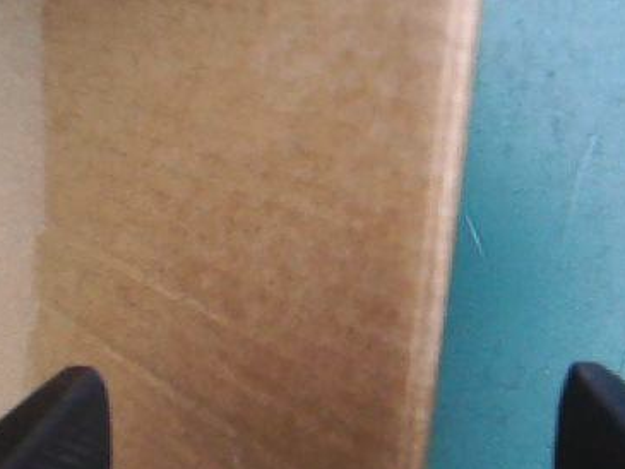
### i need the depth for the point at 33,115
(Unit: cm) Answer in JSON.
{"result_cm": 21.8}

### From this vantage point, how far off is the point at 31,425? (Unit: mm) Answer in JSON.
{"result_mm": 100}

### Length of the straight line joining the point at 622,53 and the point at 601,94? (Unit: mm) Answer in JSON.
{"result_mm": 10}

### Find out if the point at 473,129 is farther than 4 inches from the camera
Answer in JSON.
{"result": true}

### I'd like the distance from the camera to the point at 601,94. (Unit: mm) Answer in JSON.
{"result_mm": 200}

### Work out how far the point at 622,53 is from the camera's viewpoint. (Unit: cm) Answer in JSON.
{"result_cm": 19.8}

